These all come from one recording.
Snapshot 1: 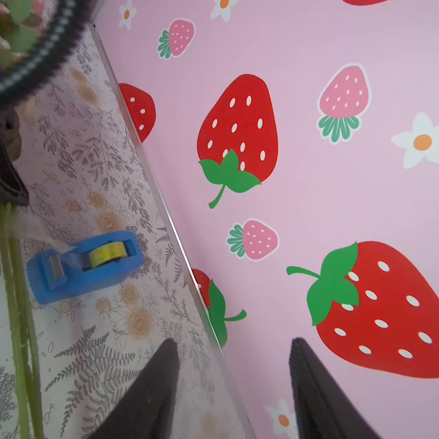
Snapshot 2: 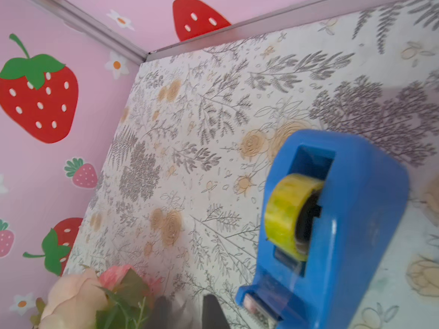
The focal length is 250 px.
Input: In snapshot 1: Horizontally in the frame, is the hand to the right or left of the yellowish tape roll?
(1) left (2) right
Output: (2) right
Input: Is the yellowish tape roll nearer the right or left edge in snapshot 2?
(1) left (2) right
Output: (2) right
